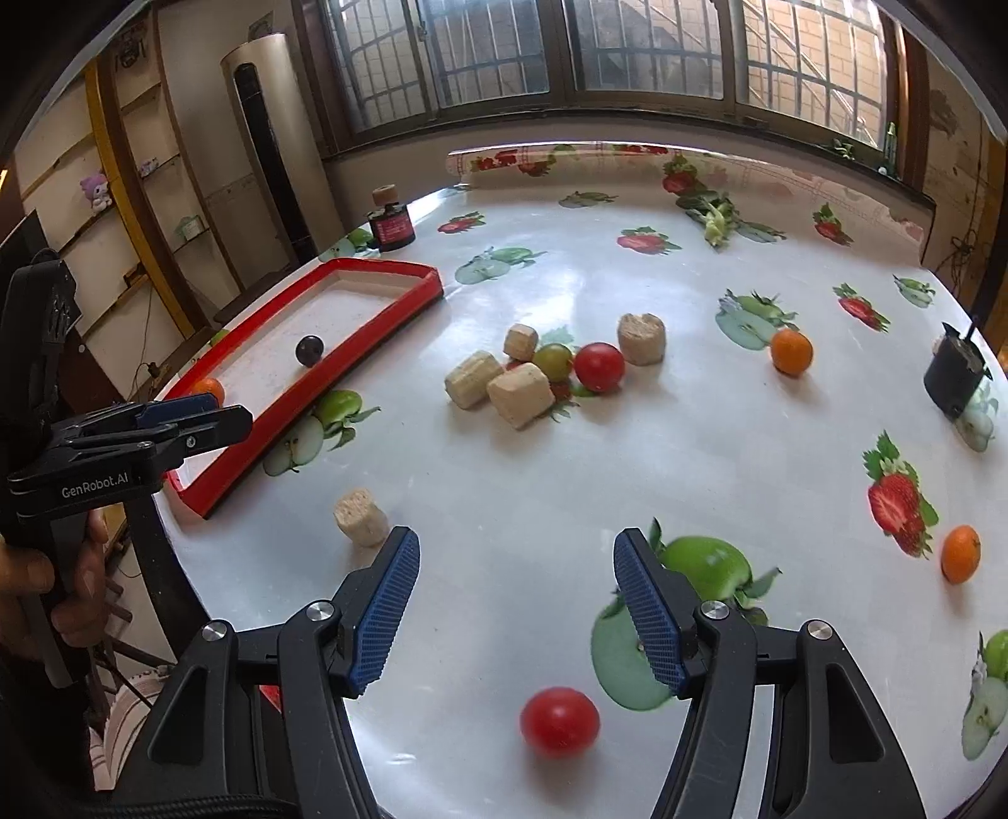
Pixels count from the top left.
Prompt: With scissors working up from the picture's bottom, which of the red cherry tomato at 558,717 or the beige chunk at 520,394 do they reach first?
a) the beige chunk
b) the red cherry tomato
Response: b

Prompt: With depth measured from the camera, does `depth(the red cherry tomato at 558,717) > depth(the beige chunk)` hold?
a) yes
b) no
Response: b

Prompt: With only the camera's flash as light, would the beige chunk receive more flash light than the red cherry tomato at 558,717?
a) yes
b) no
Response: b

